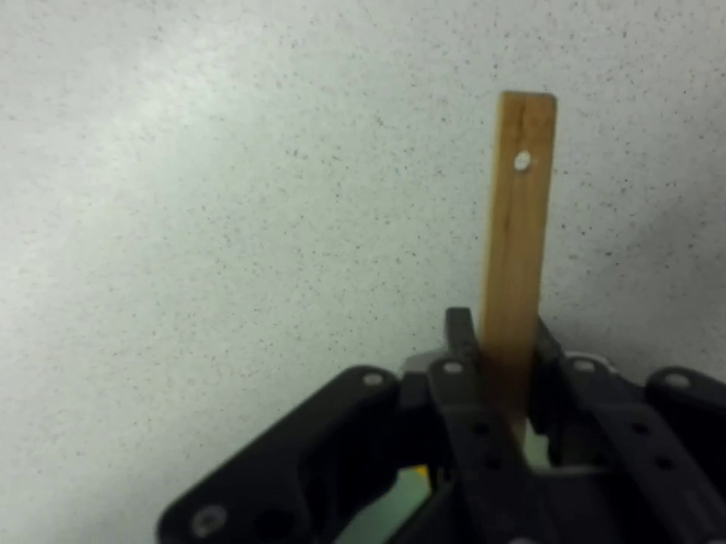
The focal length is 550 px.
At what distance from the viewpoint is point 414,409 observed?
0.393ft

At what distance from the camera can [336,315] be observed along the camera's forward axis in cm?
33.3

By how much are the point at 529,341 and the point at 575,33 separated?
18.7cm

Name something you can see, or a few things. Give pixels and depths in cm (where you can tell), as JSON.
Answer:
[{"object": "handle", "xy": [521, 220], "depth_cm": 13.1}, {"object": "bowl", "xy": [385, 510]}]

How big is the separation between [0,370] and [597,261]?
0.398 m

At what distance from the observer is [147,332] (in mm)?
361

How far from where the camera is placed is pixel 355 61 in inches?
11.01

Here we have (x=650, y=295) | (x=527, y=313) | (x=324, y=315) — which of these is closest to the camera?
(x=527, y=313)

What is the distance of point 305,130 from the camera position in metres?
0.297

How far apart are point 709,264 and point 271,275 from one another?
241 mm

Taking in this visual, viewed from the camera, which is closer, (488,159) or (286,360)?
(488,159)

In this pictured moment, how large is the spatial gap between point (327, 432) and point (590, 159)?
22.9cm

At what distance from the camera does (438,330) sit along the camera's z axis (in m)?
0.324

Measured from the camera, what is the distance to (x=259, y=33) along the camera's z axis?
28.4cm

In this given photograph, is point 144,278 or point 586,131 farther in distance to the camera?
point 144,278

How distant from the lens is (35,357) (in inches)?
15.16

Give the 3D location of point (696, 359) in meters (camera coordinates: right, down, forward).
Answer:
(0.185, 0.049, 0.302)

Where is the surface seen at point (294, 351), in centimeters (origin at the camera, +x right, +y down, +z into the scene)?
(-4.2, 5.0, 34.7)
